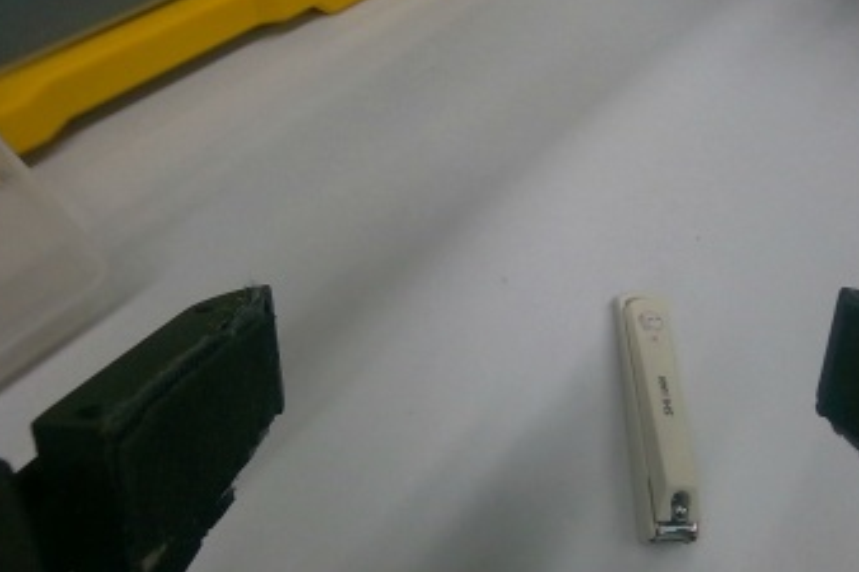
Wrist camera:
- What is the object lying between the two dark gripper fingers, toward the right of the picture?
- It is a cream-coloured nail clipper.
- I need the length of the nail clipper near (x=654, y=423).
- About 7.0 cm
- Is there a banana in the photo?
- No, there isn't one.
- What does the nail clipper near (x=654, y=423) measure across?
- About 1.6 cm
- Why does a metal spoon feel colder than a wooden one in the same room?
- Metal conducts heat away from your hand faster than wood does.
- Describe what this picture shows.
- A cream nail clipper lies on a plain white surface between two dark gripper fingers, with a translucent item at the left edge and part of a yellow-edged object at the top left.
